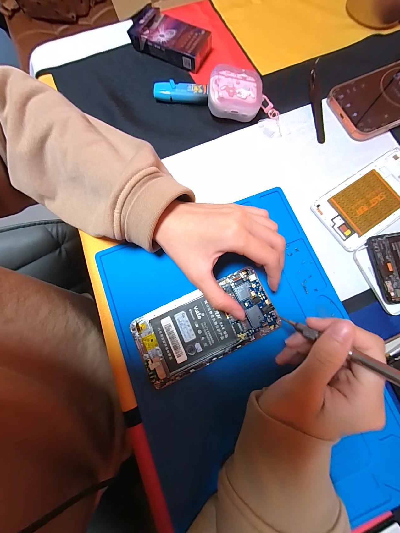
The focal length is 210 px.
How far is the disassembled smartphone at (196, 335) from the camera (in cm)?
21.5
